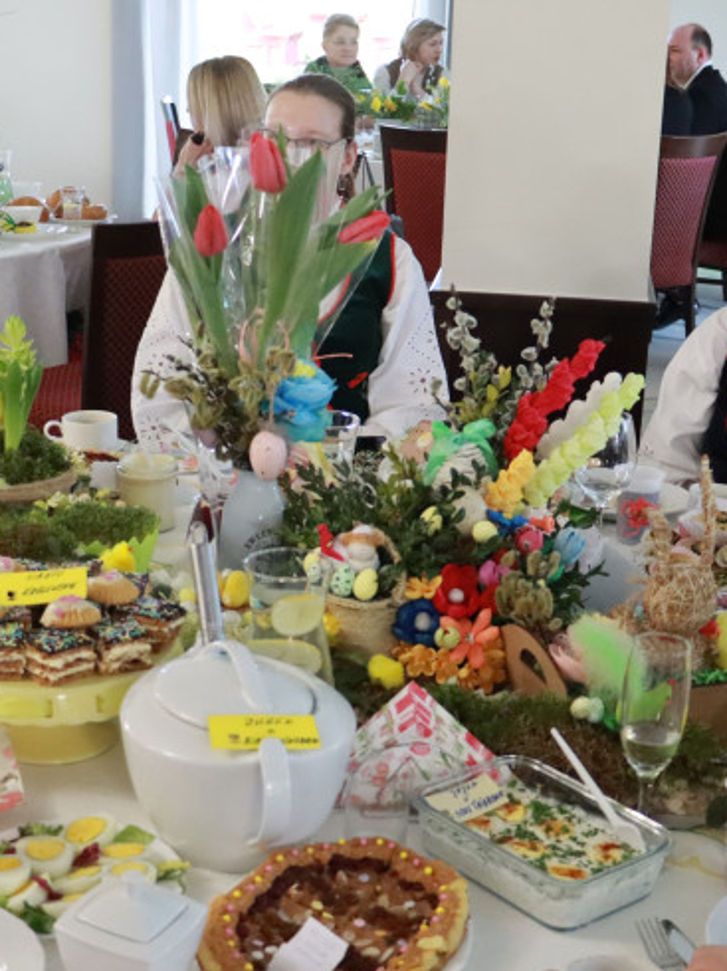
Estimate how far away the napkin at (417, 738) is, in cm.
147.2
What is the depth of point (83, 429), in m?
2.58
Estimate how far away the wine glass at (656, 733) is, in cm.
141.0
